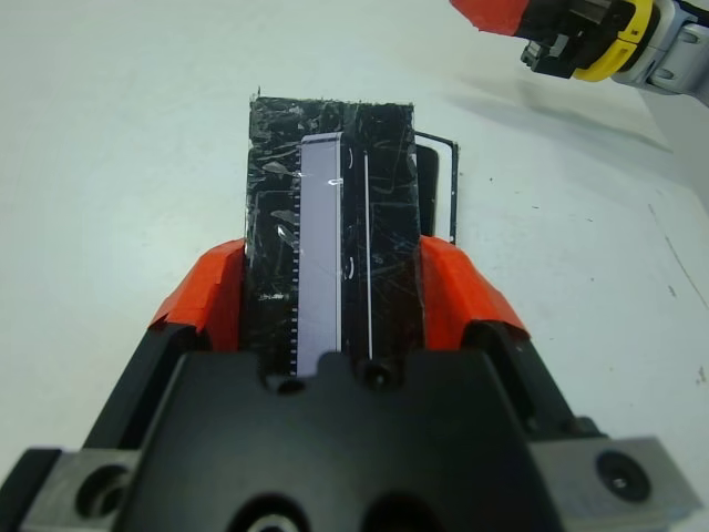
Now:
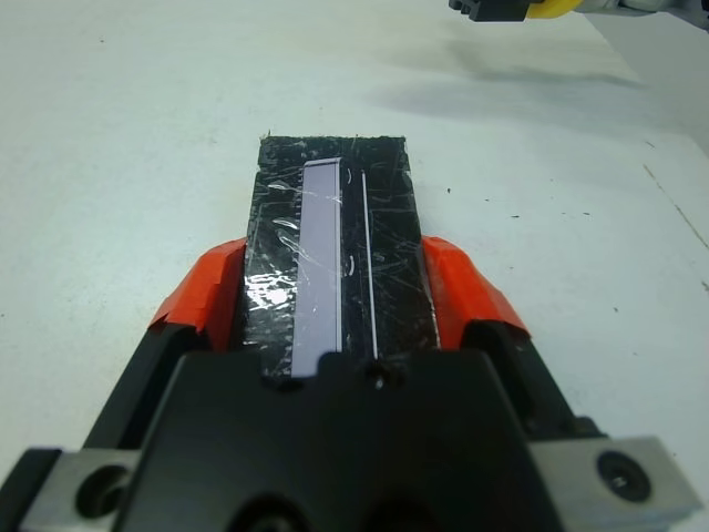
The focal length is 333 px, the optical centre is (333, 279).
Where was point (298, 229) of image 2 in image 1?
moved
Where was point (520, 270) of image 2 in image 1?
[519, 227]
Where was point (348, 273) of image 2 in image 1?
moved
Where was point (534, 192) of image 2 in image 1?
[548, 191]
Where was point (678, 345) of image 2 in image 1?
[619, 296]
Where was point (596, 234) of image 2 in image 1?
[584, 225]
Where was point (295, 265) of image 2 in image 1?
moved
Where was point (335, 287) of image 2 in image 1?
moved
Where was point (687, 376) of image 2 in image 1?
[619, 313]
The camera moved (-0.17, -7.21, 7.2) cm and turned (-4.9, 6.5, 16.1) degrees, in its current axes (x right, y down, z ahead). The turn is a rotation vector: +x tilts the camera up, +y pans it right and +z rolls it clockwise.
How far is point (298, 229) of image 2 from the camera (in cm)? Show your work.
Same point in image 1: it moved, so can't triangulate
Depth ≈ 11.6 cm
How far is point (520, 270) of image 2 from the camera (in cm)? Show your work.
Same point in image 1: (519, 227)
Lens distortion: small
With the camera's turn undone = (519, 227) rotated by (4.9, -6.5, -16.1) degrees = (452, 158)
Parallax in y = 158 - 270 = -112 px
Pixels from centre = 158 - 279 = -121 px
Depth = (focal length * move down - pixels from centre * move ahead) / parallax = (333 * (-7.21) - (-121) * 7.2) / (-112) = (-2400.93 - (-871.2)) / (-112) = -1529.73 / (-112) = 13.7 cm
